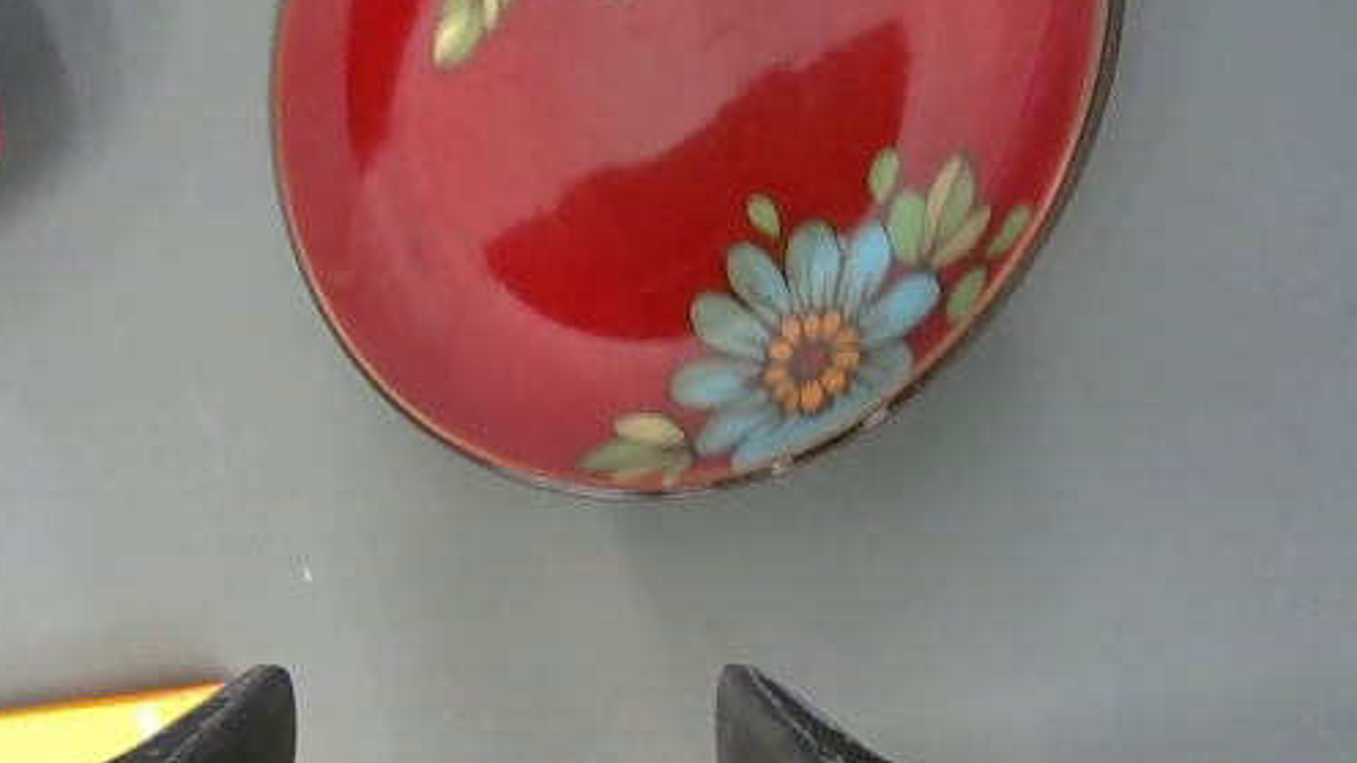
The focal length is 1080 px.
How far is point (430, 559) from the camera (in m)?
0.242
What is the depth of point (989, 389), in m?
0.188
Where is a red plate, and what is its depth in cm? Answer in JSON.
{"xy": [696, 124], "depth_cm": 19.7}
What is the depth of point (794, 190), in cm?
19.0
